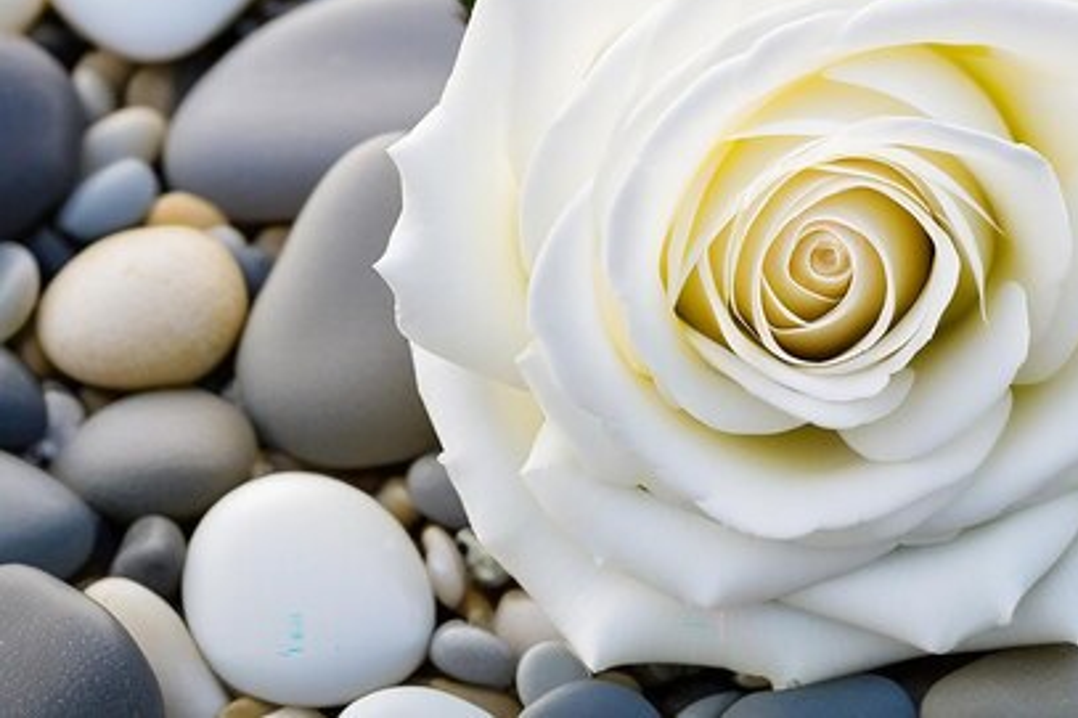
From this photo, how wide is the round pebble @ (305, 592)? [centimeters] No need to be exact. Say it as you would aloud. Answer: Three centimetres.
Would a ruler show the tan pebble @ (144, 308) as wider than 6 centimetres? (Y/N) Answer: N.
